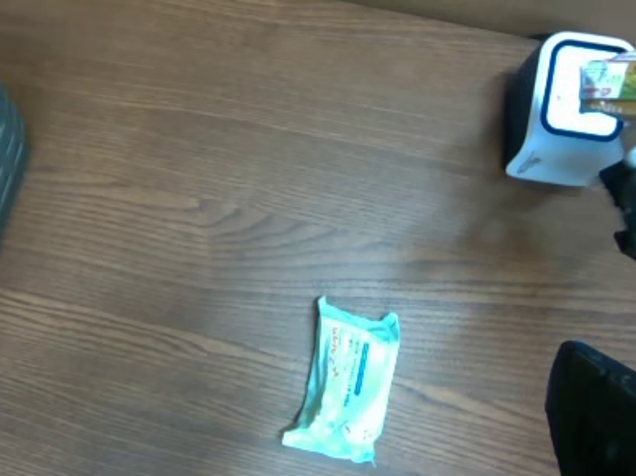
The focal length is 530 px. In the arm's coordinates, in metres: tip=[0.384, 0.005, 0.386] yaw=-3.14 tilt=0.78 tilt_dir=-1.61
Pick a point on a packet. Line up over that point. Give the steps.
Packet: pixel (336, 429)
Where the gripper would land: (241, 363)
Error right in the picture ≈ 0.079 m
Error up in the picture ≈ -0.051 m
Picture right, in the arm's axes = (cos(yaw), sin(yaw)) = (cos(-3.14), sin(-3.14)) = (-1.000, -0.002)
Picture up, in the arm's axes = (-sin(yaw), cos(yaw)) = (0.002, -1.000)
Move = error right * picture right + error up * picture up = 0.079 * (-1.000, -0.002) + (-0.051) * (0.002, -1.000) = (-0.079, 0.051) m
Goal = tip + move = (0.384, 0.005) + (-0.079, 0.051) = (0.305, 0.056) m
Length of the move = sqrt((-0.079)^2 + 0.051^2) = 0.094 m
Lined up before the move (within 0.02 m)? 0.094 >= 0.02, so no
